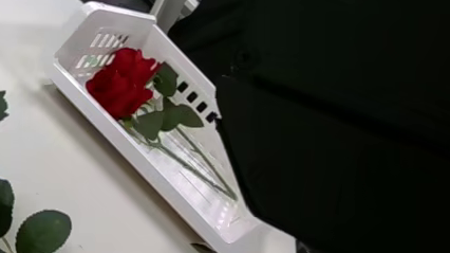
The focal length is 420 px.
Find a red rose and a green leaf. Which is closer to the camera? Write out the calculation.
Red rose: pixel (123, 87), depth ≈ 54.5 cm
Green leaf: pixel (42, 235), depth ≈ 30.2 cm
Comparison: 30.2 < 54.5
Closer to the camera: green leaf
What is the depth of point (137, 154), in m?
0.517
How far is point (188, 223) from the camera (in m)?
0.526
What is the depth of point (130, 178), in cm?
54.1
